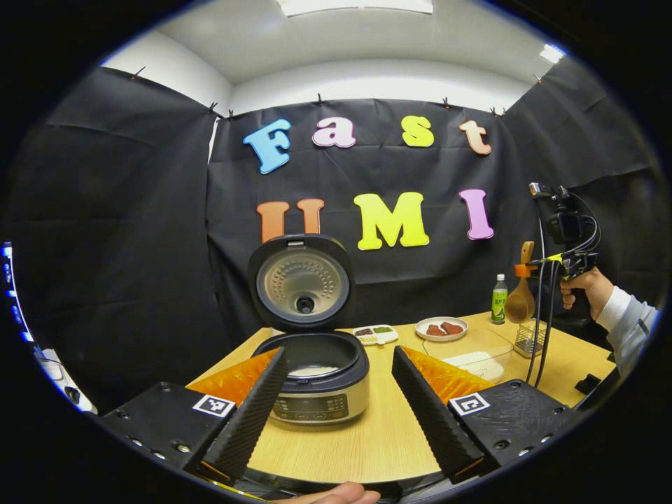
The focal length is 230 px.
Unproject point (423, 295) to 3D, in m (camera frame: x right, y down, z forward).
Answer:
(0.416, 0.236, 0.984)

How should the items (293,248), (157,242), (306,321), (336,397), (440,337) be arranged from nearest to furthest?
(336,397), (293,248), (306,321), (440,337), (157,242)

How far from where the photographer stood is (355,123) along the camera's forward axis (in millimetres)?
1005

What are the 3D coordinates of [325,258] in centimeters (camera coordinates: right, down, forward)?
(-2.0, 1.5, 43.0)

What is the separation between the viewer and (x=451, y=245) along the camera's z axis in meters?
0.978

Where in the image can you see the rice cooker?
[318, 378]

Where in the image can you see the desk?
(376,434)

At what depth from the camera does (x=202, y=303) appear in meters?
0.859

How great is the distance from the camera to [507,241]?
93.8 cm

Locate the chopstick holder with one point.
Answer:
(528, 337)

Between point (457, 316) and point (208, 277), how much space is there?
1.235 m

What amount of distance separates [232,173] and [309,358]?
1.021 m

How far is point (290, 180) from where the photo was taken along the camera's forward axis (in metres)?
1.020

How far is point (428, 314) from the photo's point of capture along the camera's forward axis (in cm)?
98.0

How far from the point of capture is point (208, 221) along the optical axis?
96.0 cm

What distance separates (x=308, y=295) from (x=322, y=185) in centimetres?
73.1

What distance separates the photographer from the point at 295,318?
1.525ft

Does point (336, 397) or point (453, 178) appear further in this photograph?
point (453, 178)

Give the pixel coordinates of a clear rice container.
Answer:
[469, 353]

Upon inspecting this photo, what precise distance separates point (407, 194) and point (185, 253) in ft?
3.508

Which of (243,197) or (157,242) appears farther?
(243,197)
